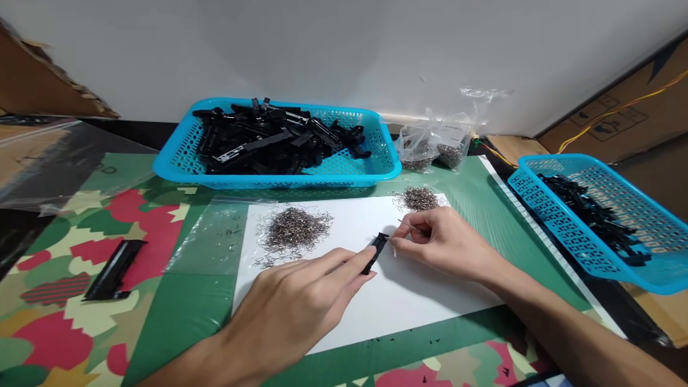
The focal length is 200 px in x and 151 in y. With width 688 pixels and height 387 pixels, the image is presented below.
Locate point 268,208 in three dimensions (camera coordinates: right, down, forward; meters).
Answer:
(-0.096, 0.026, 0.284)

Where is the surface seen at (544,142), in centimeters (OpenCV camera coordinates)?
(51.6, -17.5, 44.1)

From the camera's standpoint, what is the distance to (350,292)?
20.0 cm

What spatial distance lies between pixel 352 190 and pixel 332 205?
0.045m

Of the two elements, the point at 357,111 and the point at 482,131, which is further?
the point at 482,131

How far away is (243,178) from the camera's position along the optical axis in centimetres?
28.0

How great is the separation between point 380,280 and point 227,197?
0.237 metres

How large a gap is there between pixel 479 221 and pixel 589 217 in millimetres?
169

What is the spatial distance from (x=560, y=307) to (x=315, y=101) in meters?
0.463

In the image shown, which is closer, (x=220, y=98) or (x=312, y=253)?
(x=312, y=253)

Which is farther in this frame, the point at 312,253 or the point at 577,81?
the point at 577,81

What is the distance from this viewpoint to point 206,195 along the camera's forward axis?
11.48 inches

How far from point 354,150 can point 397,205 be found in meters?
0.155

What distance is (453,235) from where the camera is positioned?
193 mm

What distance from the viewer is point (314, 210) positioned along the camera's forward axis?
0.288 meters

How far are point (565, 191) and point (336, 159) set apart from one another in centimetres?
45.1

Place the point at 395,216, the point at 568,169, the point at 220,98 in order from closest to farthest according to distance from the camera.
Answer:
the point at 395,216
the point at 220,98
the point at 568,169

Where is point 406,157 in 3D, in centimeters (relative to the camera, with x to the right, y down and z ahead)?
(11.2, -8.5, 34.6)

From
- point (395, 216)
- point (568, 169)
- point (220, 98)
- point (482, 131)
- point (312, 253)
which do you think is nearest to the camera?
point (312, 253)

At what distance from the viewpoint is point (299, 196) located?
303 mm

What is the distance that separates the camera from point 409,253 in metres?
0.205

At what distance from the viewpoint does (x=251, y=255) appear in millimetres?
248

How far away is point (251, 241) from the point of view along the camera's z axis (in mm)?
257
